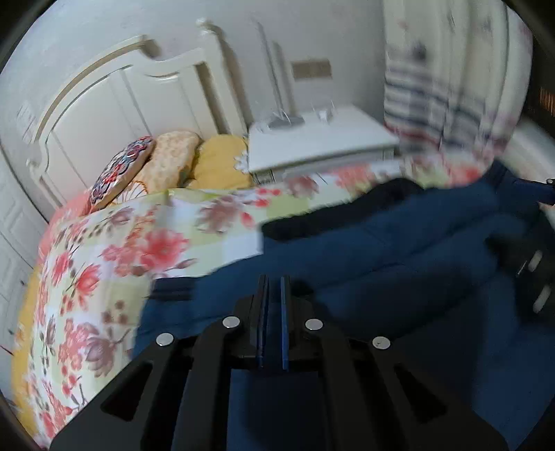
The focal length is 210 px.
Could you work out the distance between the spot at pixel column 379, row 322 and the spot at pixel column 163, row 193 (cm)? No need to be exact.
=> 36 centimeters.
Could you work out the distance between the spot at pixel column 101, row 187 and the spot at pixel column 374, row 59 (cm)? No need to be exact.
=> 130 centimeters.
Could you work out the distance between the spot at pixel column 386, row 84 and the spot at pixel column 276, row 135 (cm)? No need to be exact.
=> 51 centimeters.
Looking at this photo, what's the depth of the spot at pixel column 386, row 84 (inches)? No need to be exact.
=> 25 inches.
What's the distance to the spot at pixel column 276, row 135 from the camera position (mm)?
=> 778 millimeters.
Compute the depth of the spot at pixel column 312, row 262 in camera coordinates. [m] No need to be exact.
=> 0.13 meters.
